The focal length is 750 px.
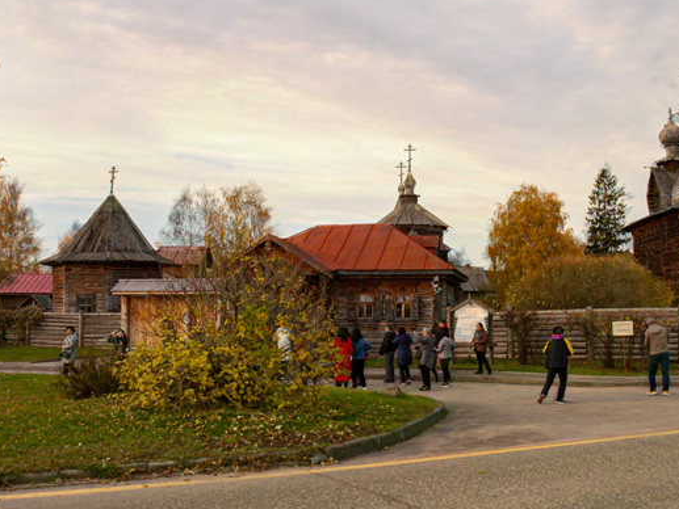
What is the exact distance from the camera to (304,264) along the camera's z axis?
32.6 metres

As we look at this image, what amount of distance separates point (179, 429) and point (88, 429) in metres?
1.25

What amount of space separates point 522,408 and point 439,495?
810cm

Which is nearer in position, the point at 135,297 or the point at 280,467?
the point at 280,467

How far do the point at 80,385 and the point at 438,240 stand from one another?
4499 cm

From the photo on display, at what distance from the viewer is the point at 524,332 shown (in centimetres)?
2750

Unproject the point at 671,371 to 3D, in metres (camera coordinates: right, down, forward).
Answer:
(10.20, 3.59, 23.36)

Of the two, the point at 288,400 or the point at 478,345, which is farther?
the point at 478,345

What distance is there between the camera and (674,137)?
53.7 m

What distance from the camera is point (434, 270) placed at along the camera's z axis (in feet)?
112

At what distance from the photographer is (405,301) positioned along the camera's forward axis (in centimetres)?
3503

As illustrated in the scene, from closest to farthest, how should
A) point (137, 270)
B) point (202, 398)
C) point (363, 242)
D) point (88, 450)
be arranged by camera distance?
point (88, 450)
point (202, 398)
point (363, 242)
point (137, 270)

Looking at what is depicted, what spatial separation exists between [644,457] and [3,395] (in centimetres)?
1156

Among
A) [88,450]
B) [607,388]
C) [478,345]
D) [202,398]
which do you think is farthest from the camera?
[478,345]

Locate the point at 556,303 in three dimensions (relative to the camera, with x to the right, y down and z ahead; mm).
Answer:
(8930, 2004, 31117)

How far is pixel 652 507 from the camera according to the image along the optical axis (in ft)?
22.8

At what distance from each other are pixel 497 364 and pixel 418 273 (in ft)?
26.1

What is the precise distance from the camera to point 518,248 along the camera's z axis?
194 ft

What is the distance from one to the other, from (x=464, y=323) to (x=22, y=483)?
20.5m

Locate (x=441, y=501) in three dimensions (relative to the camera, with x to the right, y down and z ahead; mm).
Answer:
(959, 2314, 7190)

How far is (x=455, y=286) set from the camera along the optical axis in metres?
47.1

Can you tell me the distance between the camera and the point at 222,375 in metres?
11.7

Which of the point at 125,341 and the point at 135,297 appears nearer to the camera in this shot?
the point at 125,341
